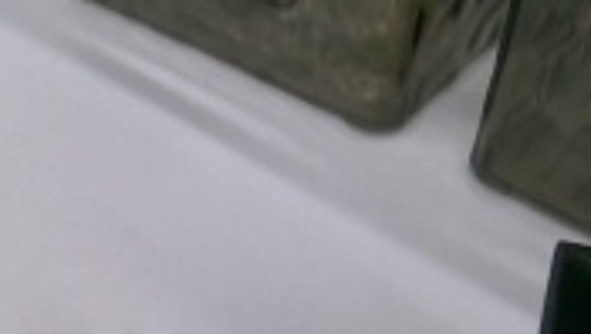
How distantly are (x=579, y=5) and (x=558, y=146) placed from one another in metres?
0.036

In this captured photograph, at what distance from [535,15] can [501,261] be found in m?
0.059

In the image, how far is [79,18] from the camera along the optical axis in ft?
0.898

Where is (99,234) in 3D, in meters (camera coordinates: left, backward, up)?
(0.054, -0.195, -0.018)

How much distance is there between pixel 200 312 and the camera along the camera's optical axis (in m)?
0.177

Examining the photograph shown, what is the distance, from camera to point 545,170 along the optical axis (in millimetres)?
196

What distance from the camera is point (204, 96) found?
238mm

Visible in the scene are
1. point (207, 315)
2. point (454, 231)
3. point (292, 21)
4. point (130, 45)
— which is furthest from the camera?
point (130, 45)

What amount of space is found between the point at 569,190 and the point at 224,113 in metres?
0.100

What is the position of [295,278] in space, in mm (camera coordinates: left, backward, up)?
(1, -186, -28)

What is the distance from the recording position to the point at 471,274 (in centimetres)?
18.8

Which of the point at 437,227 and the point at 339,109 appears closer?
the point at 437,227

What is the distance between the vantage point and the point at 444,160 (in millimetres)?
218

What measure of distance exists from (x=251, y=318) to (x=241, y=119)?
0.245ft

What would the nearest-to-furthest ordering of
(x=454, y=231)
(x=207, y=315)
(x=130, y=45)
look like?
(x=207, y=315) → (x=454, y=231) → (x=130, y=45)

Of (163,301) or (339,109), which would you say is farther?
(339,109)

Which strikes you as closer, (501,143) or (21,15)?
(501,143)

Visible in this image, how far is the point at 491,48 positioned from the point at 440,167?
0.060m

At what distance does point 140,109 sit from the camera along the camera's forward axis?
23.4 cm

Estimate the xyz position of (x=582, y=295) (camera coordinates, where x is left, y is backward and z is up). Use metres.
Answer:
(-0.033, -0.093, -0.015)

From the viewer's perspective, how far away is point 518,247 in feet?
0.639

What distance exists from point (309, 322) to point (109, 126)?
3.74 inches

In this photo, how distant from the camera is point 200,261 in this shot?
18.9 centimetres
